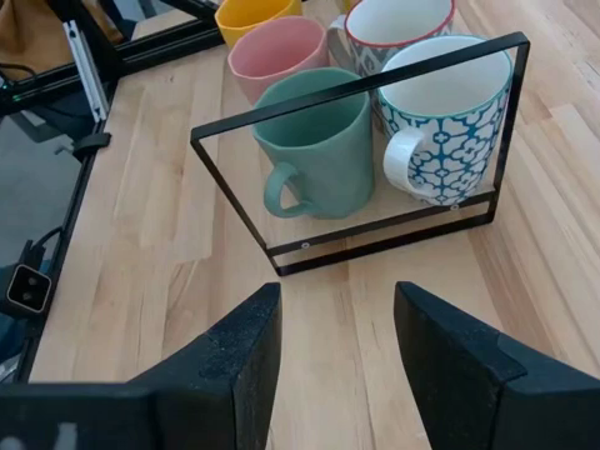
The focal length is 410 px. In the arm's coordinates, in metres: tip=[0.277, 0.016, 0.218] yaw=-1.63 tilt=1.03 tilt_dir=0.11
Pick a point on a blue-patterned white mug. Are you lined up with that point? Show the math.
Blue-patterned white mug: at (441, 106)
Going straight down, the gripper lands at: (406, 441)
Gap right in the picture ~ 0.056 m
Gap up in the picture ~ 0.158 m
Picture right, in the arm's axes = (cos(yaw), sin(yaw)) = (cos(-1.63), sin(-1.63)) = (-0.059, -0.998)
Picture up, in the arm's axes = (-sin(yaw), cos(yaw)) = (0.998, -0.059)
Move = gap right * picture right + gap up * picture up = 0.056 * (-0.059, -0.998) + 0.158 * (0.998, -0.059) = (0.154, -0.065) m
Target = tip + move = (0.277, 0.016) + (0.154, -0.065) = (0.431, -0.049) m
Distance to move = sqrt(0.154**2 + (-0.065)**2) = 0.167 m
Lined up (within 0.02 m)? 0.167 >= 0.02, so no
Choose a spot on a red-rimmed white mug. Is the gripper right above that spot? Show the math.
Red-rimmed white mug: at (386, 24)
Going straight down, the gripper lands at: (406, 441)
Gap right in the picture ~ 0.039 m, after correcting for the viewing angle (in raw pixels, the point is left of the landing spot)
Gap up in the picture ~ 0.308 m
Picture right, in the arm's axes = (cos(yaw), sin(yaw)) = (cos(-1.63), sin(-1.63)) = (-0.059, -0.998)
Picture up, in the arm's axes = (-sin(yaw), cos(yaw)) = (0.998, -0.059)
Move = gap right * picture right + gap up * picture up = 0.039 * (-0.059, -0.998) + 0.308 * (0.998, -0.059) = (0.305, -0.057) m
Target = tip + move = (0.277, 0.016) + (0.305, -0.057) = (0.582, -0.041) m
Distance to move = sqrt(0.305**2 + (-0.057)**2) = 0.310 m
Lined up (within 0.02 m)? 0.310 >= 0.02, so no
